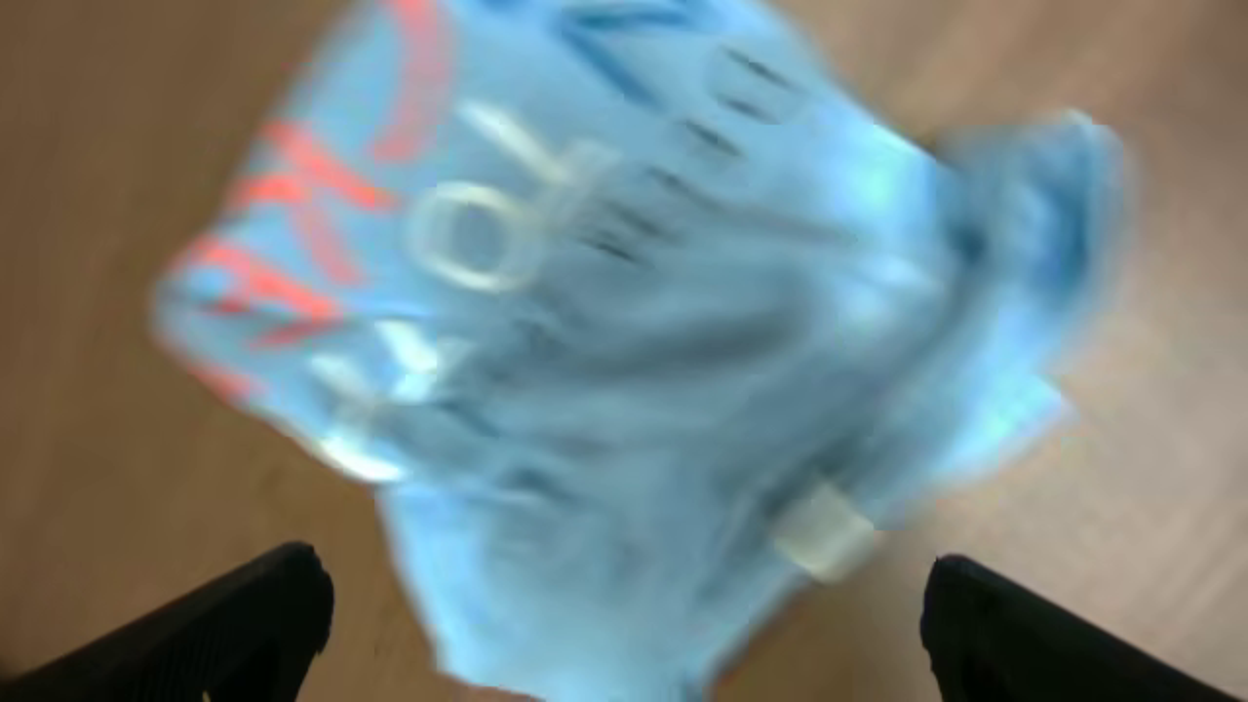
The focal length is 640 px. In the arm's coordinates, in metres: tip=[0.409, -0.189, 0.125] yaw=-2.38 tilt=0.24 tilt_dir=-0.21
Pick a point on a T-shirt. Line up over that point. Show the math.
T-shirt: pixel (644, 334)
Where the gripper would land: (672, 365)
Gap right in the picture ~ -0.010 m
Gap up in the picture ~ 0.010 m
Picture right, in the arm's axes = (cos(yaw), sin(yaw)) = (cos(-2.38), sin(-2.38)) = (-0.724, -0.690)
Picture up, in the arm's axes = (-sin(yaw), cos(yaw)) = (0.690, -0.724)
Move = gap right * picture right + gap up * picture up = -0.010 * (-0.724, -0.690) + 0.010 * (0.690, -0.724) = (0.014, 0.000) m
New position = tip + move = (0.409, -0.189) + (0.014, 0.000) = (0.423, -0.189) m
Distance to move = sqrt(0.014**2 + 0.000**2) = 0.014 m
Already lined up (within 0.02 m)? 0.014 < 0.02, so yes
